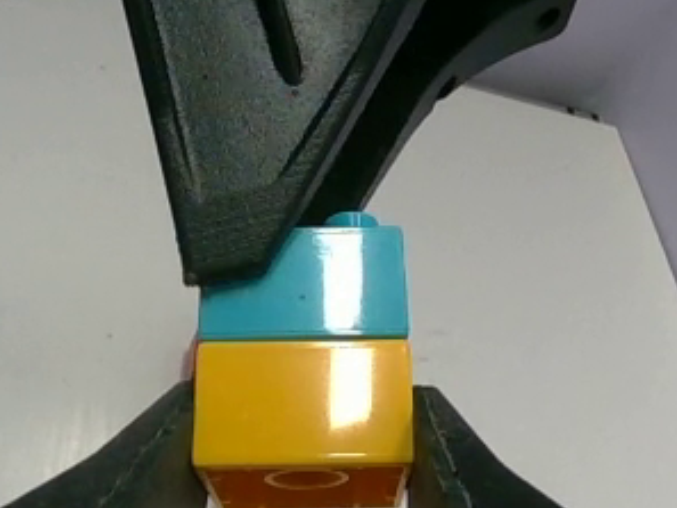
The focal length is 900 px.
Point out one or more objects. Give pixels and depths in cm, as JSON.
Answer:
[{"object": "yellow brick", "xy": [302, 408], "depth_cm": 12.5}, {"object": "teal brick", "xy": [308, 290], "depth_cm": 13.3}]

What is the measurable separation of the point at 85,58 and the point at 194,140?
0.544 m

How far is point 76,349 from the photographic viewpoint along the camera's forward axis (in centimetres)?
50.1

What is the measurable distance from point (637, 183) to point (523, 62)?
0.159 metres

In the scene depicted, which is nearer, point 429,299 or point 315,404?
point 315,404

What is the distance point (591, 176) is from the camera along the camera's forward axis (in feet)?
2.631

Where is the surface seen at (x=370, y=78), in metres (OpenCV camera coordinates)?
(0.005, -0.027, 0.141)

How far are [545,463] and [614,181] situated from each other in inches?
12.81

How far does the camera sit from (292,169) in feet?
0.442

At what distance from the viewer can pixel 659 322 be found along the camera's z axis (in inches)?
28.16

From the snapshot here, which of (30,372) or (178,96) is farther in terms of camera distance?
(30,372)

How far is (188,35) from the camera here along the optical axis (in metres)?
0.143

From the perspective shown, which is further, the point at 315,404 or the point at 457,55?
the point at 457,55

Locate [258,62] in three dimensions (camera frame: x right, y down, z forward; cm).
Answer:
(-1.2, -3.0, 14.2)

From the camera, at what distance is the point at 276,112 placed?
0.138 meters

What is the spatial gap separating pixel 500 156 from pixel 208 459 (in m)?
0.672

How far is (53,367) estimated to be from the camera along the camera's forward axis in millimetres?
489

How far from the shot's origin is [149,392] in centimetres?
50.2
